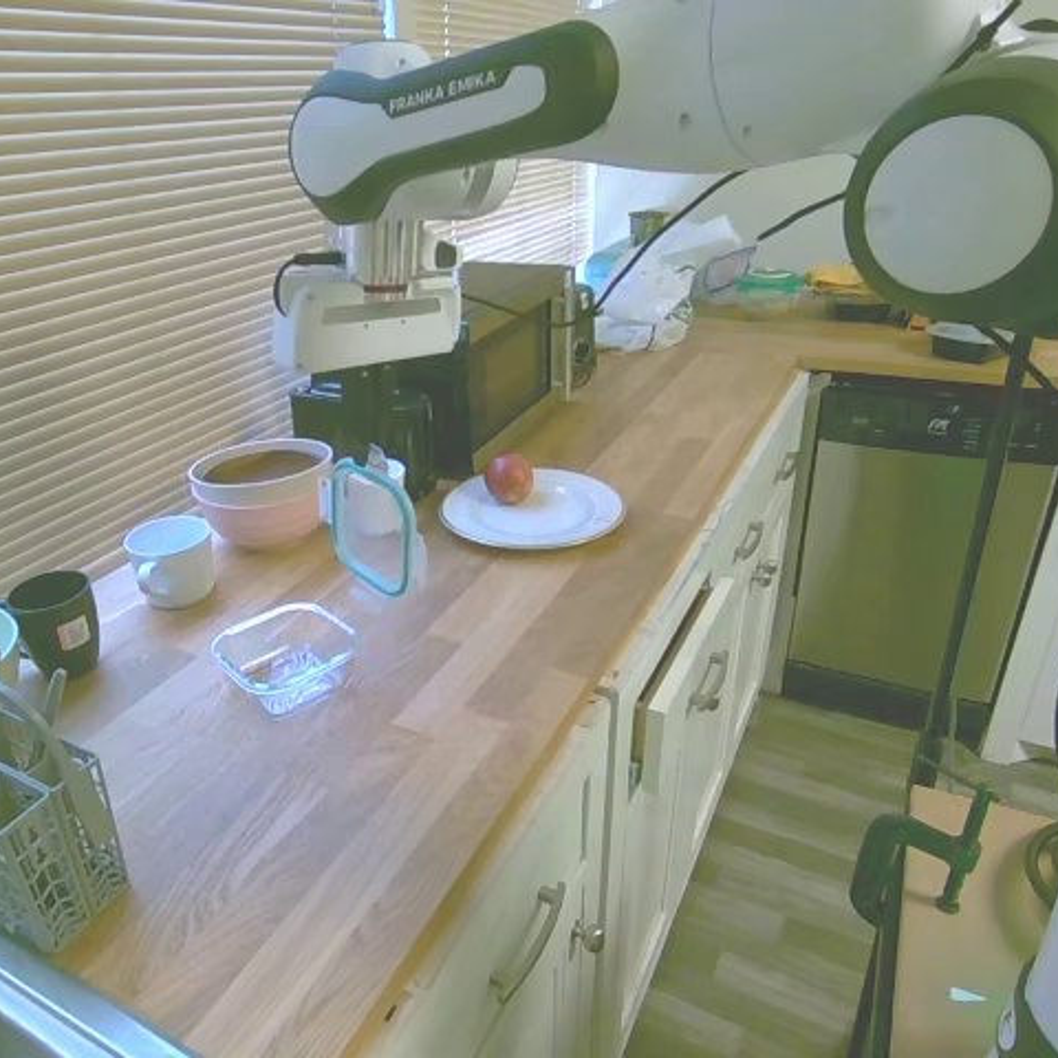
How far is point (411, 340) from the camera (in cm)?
80.5
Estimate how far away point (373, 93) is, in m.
0.557
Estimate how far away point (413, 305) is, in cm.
79.6
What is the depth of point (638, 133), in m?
0.486
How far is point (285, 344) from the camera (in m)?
0.724
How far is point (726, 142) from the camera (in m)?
0.475
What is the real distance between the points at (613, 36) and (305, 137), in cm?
22.0
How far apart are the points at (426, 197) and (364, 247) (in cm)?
11.0
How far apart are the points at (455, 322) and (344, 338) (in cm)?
13.4
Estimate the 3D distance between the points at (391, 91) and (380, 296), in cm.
22.8
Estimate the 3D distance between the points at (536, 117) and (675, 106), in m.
0.075
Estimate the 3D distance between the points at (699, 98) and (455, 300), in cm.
37.8
